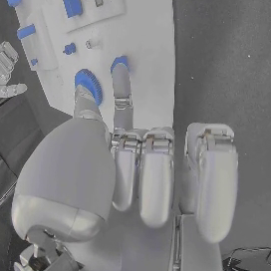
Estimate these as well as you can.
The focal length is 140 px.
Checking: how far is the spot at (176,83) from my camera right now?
14.8 cm
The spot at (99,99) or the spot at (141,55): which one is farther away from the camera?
the spot at (99,99)
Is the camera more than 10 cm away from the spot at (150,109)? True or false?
true
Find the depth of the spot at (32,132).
83.7 cm
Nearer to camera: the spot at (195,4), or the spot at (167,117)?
the spot at (195,4)
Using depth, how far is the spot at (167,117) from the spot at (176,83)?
4.0 cm
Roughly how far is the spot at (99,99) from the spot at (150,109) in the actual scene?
8.3 cm
